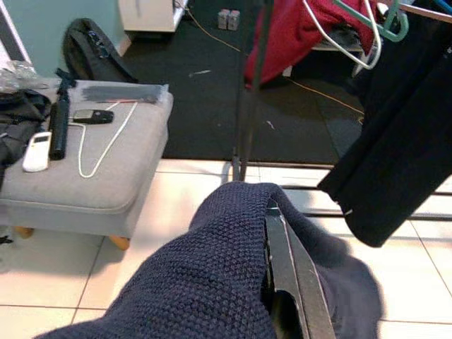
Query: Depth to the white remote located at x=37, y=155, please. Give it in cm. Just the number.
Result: 73.9
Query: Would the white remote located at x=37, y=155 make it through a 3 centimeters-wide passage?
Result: No
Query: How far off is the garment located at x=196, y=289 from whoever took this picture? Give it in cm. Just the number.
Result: 6.6
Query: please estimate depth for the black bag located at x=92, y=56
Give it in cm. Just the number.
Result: 133.9
